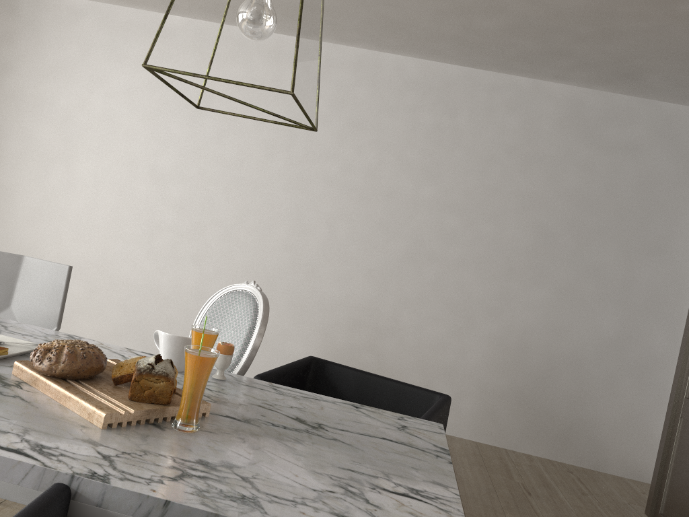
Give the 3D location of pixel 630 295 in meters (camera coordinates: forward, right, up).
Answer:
(3.77, 1.81, -0.23)

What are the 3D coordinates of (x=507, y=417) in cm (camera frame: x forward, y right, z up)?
(384, 105, -102)

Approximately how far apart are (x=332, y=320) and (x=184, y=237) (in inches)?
46.0

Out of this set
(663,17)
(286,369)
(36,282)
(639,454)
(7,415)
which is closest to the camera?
(7,415)

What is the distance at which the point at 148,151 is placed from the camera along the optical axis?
4126 millimetres

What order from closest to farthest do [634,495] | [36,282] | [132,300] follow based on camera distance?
[36,282] < [634,495] < [132,300]

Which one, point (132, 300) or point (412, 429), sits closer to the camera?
point (412, 429)

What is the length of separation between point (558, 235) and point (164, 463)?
3.32 metres

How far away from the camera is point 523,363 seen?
151 inches

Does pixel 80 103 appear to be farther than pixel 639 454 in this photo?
Yes

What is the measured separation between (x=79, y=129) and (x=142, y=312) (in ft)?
4.45

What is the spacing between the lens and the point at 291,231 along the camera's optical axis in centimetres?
401

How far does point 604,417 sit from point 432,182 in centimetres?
185

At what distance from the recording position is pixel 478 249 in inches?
153

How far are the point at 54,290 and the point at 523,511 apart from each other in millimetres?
2261

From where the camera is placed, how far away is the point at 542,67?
3.65 m

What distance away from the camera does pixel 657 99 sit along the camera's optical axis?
3.76 m

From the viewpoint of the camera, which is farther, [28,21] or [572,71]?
[28,21]

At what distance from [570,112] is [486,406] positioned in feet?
6.44

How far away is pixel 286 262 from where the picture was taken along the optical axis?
158 inches

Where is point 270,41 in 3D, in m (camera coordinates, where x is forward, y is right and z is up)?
(4.05, -0.50, 1.47)

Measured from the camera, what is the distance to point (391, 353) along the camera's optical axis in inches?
155

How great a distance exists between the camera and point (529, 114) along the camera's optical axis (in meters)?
3.86
